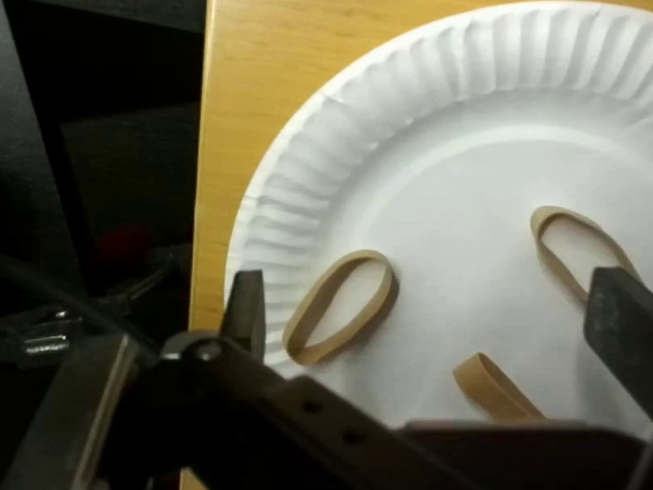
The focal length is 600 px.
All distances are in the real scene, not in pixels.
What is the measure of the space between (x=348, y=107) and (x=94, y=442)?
0.503ft

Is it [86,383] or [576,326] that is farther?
[576,326]

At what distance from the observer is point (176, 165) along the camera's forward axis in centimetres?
102.3

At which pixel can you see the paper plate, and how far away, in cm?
(534, 65), 20.6 cm

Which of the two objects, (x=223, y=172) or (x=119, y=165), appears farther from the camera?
(x=119, y=165)

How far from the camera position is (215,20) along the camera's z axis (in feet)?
0.737

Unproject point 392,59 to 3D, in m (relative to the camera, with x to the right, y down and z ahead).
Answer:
(0.023, -0.065, 0.207)

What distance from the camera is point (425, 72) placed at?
20.8cm

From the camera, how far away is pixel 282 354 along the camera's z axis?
0.250 m

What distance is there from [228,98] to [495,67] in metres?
0.101

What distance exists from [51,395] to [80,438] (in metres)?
0.015

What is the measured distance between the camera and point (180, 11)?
0.927 metres

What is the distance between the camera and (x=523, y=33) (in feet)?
0.661

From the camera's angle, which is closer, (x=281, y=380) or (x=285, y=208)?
(x=281, y=380)

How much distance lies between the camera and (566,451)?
0.303ft

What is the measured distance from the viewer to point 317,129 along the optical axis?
0.717ft

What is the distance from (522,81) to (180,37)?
47.1 centimetres

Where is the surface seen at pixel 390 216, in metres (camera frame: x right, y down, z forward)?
(0.025, -0.011, 0.229)
